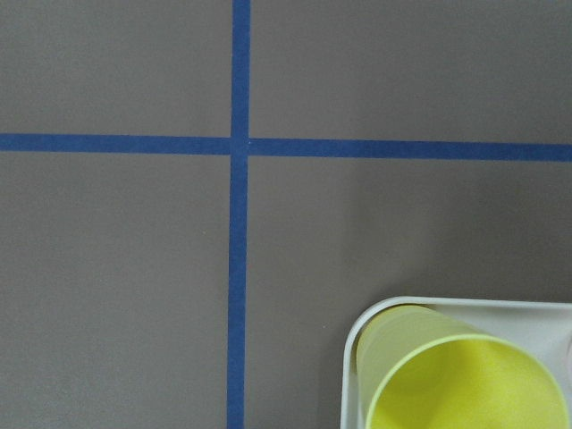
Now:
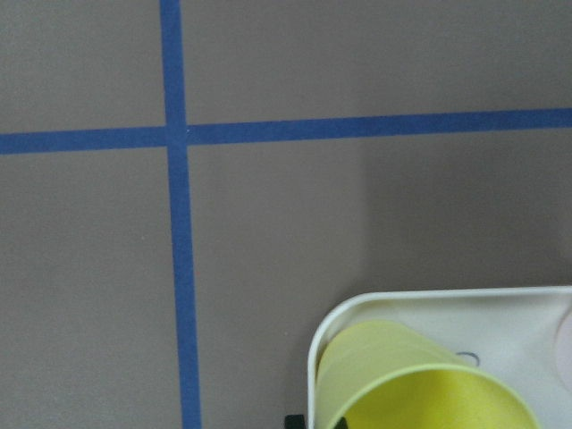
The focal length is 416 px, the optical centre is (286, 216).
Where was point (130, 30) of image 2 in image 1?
[207, 53]
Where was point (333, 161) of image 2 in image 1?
[376, 177]
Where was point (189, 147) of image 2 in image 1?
[249, 157]
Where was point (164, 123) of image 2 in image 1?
[229, 135]
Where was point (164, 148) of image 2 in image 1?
[228, 157]
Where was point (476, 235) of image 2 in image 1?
[499, 252]
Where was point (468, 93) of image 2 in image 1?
[500, 125]
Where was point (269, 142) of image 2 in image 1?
[320, 157]
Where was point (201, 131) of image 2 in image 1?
[262, 144]
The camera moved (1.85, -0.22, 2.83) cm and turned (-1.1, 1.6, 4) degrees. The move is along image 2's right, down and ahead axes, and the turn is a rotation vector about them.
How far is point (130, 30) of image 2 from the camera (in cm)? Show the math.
In image 1: (207, 53)
Lens distortion: small
Without the rotation = (207, 53) rotated by (1.1, -1.6, -4) degrees = (183, 49)
Shift in x = 183 − 130 = 53 px
Pixels from centre = 183 − 286 = -103 px
Depth = (focal length × move right − pixels from centre × move ahead) / shift = (416 × 1.85 − (-103) × 2.83) / 53 = (769.6 − (-291.49)) / 53 = 1061.09 / 53 = 20.0 cm
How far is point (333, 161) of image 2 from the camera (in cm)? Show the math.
In image 1: (376, 177)
Lens distortion: small
Without the rotation = (376, 177) rotated by (1.1, -1.6, -4) degrees = (361, 163)
Shift in x = 361 − 333 = 28 px
Pixels from centre = 361 − 286 = 75 px
Depth = (focal length × move right − pixels from centre × move ahead) / shift = (416 × 1.85 − 75 × 2.83) / 28 = (769.6 − 212.25) / 28 = 557.35 / 28 = 19.9 cm
